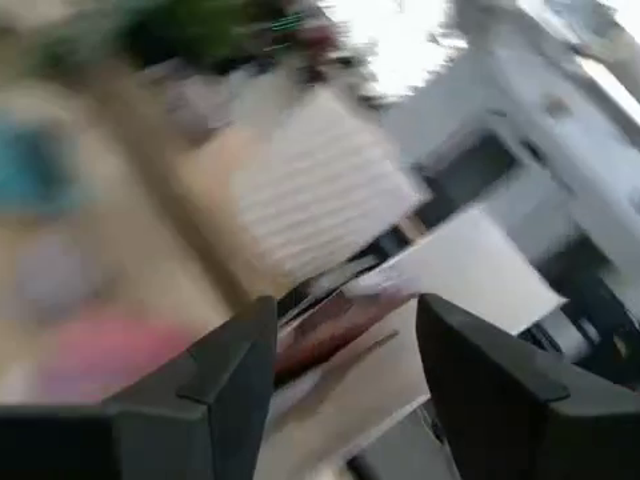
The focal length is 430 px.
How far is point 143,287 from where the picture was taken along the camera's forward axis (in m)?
0.434

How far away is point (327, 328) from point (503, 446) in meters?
0.231

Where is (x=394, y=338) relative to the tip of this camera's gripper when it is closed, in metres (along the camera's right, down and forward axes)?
(0.043, 0.051, 0.198)

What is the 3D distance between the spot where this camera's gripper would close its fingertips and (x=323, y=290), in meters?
0.188

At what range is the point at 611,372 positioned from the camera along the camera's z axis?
2.910 m

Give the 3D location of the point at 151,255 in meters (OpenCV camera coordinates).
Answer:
(-0.188, 0.017, 0.480)

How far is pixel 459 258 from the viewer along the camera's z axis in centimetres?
37.4

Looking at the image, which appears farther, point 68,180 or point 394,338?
point 68,180

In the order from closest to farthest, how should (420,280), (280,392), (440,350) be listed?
(440,350)
(280,392)
(420,280)

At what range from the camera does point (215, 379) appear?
2.43 inches

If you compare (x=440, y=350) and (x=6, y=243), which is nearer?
(x=440, y=350)

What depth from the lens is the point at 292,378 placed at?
0.294 metres

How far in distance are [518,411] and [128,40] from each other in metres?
0.407

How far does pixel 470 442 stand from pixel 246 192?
0.889 ft

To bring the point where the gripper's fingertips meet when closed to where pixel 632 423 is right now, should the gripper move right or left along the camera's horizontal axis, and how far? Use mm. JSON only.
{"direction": "right", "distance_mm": 24}

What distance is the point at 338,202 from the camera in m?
0.301

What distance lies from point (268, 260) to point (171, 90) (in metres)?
0.160

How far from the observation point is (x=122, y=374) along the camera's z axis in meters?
0.288

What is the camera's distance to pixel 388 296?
0.321 m

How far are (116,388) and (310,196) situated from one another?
0.608ft

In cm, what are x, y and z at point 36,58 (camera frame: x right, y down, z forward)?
(-27.0, -17.4, 40.5)

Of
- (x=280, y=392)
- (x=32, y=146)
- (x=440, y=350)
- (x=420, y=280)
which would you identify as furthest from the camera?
(x=32, y=146)

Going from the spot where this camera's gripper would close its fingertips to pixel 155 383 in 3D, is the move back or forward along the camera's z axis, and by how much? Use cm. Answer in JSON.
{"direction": "back", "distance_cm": 4.9}

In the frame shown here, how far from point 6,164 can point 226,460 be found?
433 millimetres

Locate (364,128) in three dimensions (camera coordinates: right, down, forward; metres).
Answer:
(0.029, -0.073, 0.284)

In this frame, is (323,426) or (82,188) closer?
(323,426)

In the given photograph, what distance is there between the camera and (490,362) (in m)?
0.073
